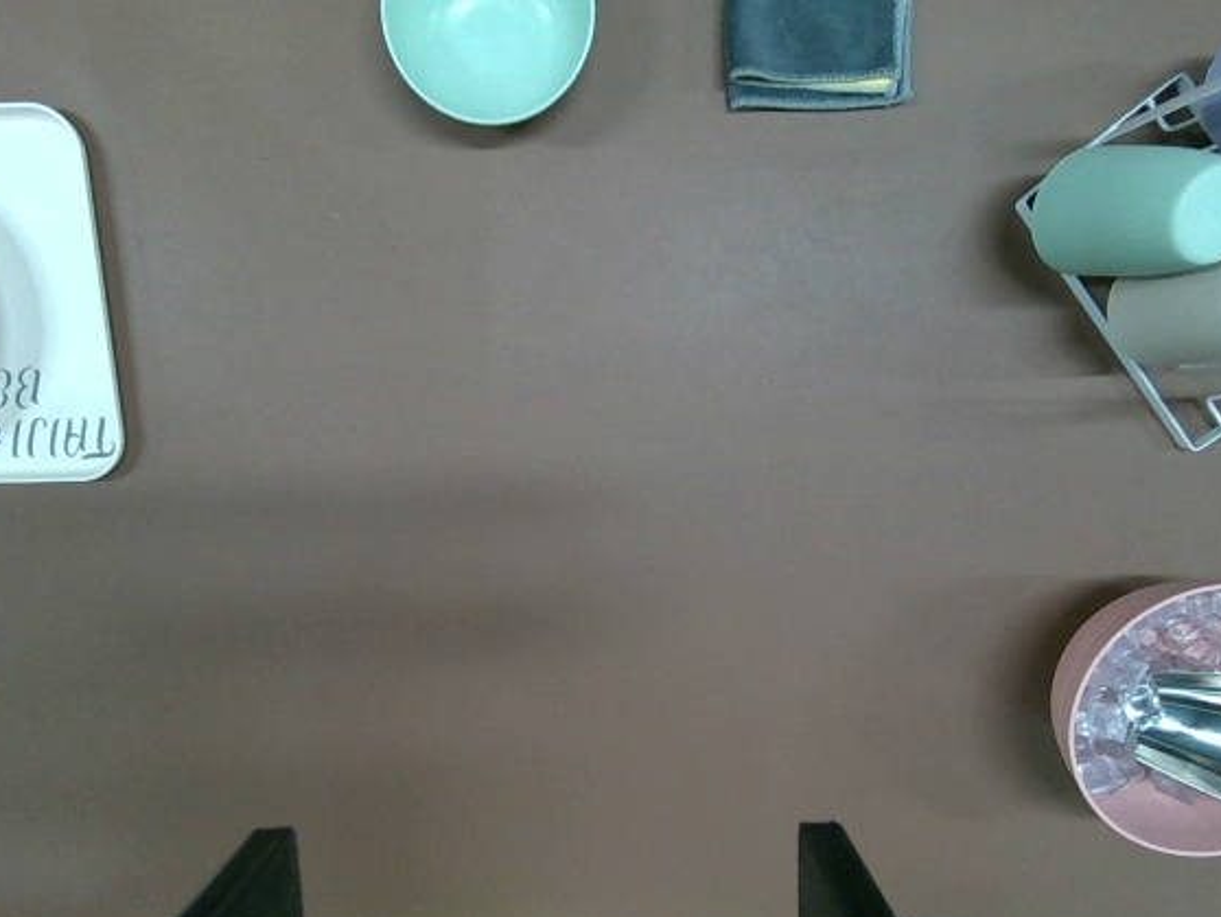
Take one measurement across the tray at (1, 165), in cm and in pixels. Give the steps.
Real size ≈ 27.0 cm
Edge pixels: (13, 103), (13, 482)
Size in pixels = 482 - 103 = 379 px
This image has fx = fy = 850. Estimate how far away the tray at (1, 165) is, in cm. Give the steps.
Distance = focal length * real size / size in pixels = 850 * 27.0 / 379 = 60.6 cm
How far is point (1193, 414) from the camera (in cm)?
61.2
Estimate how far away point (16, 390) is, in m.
0.63
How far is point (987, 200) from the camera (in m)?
0.59
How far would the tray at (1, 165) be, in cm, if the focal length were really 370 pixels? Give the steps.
Distance = focal length * real size / size in pixels = 370 * 27.0 / 379 = 26.4 cm
